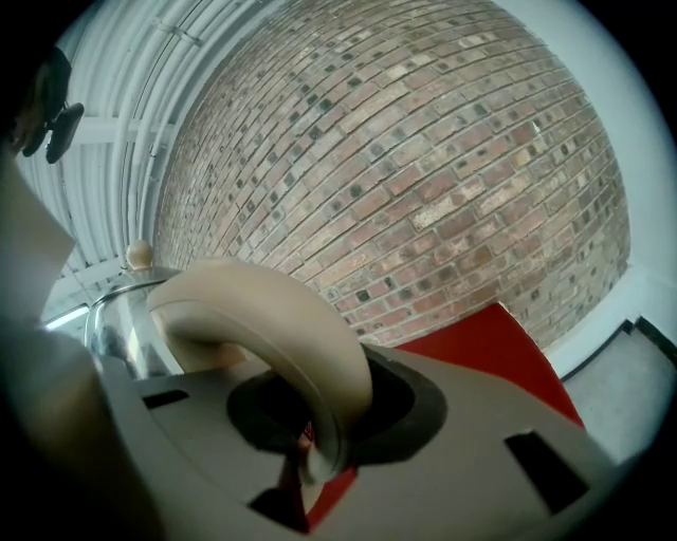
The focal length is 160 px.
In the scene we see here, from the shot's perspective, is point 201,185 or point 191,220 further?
point 191,220

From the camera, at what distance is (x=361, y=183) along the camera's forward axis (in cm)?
42.3

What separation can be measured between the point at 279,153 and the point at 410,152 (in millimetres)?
425

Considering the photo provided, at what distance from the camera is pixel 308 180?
1.543 feet

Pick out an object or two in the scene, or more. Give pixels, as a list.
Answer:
- beige handle (264, 317)

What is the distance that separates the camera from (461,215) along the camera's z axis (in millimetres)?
357

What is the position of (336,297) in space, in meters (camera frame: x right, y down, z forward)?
(0.002, 0.103, 0.568)

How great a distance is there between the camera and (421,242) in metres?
0.418

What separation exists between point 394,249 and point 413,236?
0.220 ft

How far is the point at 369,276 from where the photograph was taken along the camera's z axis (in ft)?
1.646

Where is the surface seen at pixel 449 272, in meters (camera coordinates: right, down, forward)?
(0.330, 0.009, 0.413)

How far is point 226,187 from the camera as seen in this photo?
594 mm

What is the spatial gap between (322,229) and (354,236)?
110mm

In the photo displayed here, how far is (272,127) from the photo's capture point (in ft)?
1.463

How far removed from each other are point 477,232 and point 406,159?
0.925 ft

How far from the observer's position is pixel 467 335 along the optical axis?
1.235 ft

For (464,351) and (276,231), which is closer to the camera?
(464,351)
